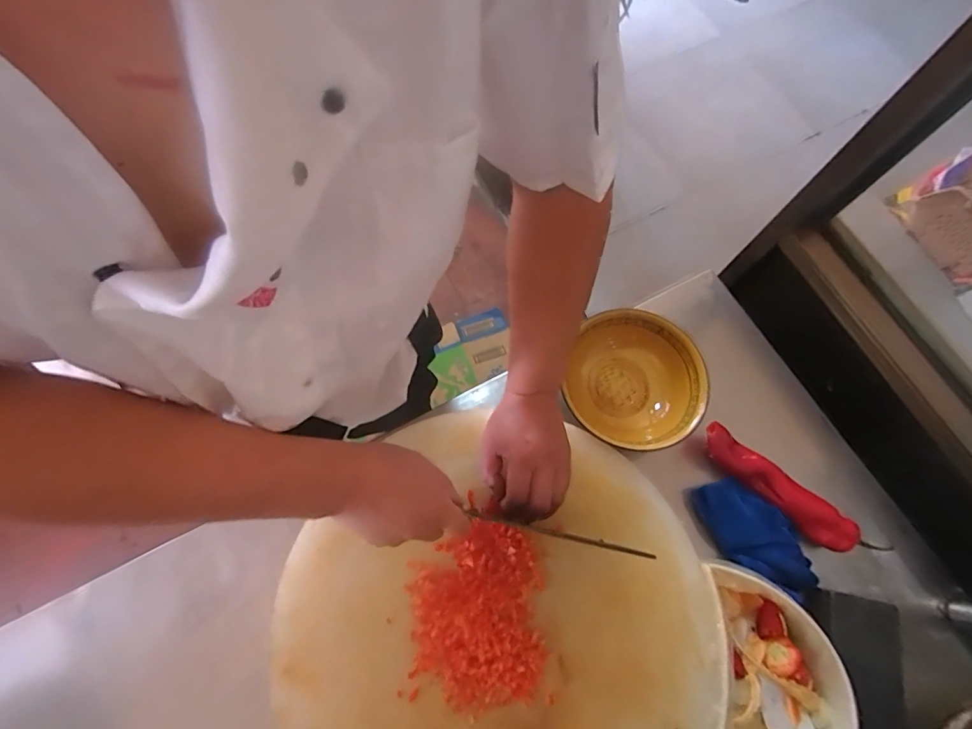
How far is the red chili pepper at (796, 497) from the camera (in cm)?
57.0
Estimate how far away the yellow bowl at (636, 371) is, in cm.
60.1
